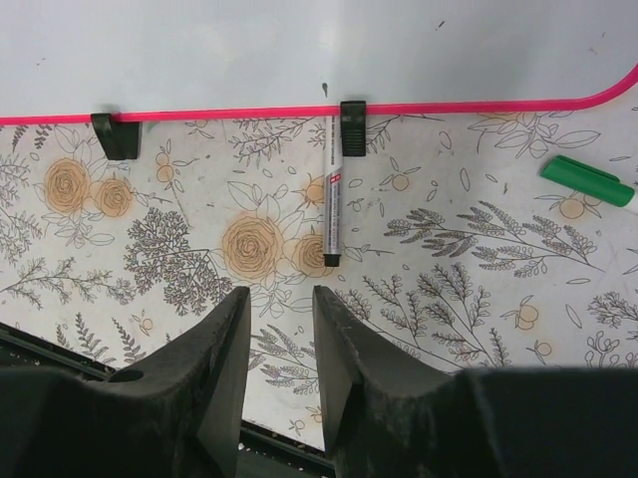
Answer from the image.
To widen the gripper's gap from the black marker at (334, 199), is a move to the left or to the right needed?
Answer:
left
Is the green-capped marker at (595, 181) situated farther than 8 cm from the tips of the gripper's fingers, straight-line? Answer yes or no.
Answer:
yes
